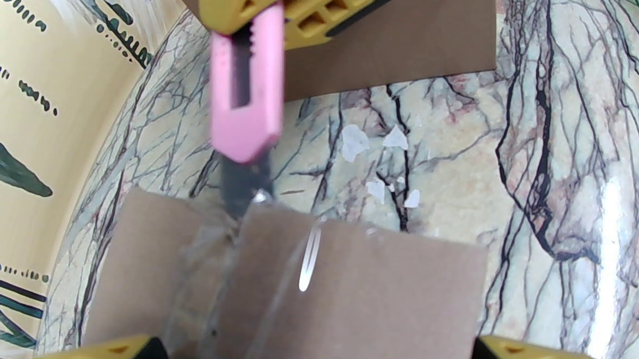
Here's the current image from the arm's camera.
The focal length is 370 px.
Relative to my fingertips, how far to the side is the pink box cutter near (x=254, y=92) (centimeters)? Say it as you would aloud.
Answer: Left by one centimetre.
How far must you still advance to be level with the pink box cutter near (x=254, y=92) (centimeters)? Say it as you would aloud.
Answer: Five centimetres.
